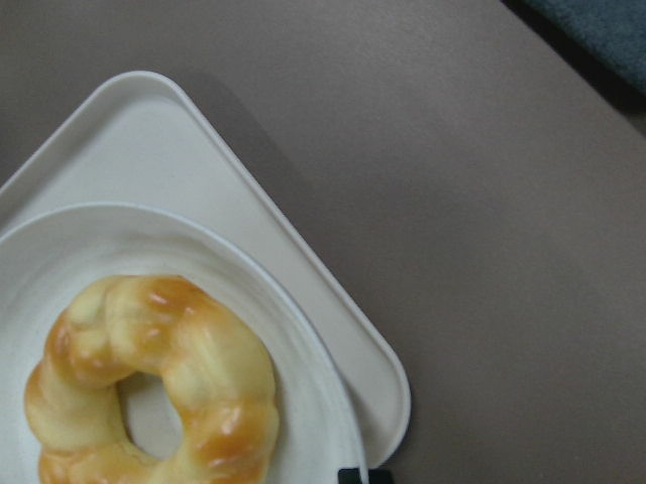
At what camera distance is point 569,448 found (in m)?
0.195

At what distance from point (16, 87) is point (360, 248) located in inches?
8.85

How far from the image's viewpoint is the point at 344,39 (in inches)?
8.88

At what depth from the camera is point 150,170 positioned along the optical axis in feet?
0.809

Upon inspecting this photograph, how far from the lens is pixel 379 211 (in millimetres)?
219

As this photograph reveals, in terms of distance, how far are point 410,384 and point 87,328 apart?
139mm

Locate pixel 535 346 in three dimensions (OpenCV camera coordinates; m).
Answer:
(0.090, 0.045, 0.200)

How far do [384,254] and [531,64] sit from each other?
106 millimetres

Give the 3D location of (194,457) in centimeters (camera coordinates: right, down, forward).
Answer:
(-4.7, 7.8, 16.8)

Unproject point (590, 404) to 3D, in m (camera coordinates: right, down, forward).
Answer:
(0.111, 0.068, 0.193)

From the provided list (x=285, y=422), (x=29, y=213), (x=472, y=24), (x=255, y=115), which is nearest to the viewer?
(x=285, y=422)

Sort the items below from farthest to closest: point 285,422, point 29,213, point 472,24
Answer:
point 29,213 → point 472,24 → point 285,422

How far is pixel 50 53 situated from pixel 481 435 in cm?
30.4

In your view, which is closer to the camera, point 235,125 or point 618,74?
point 618,74

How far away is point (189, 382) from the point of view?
0.171m

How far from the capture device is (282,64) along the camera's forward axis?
9.17 inches

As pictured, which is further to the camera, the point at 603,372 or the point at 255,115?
the point at 255,115

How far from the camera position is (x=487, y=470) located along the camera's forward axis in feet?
0.664

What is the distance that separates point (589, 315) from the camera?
195 mm

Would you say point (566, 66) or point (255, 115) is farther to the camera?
point (255, 115)

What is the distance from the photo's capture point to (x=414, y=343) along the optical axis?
21.3 cm

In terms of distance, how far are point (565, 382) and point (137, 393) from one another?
0.189m

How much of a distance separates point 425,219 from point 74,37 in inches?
8.71
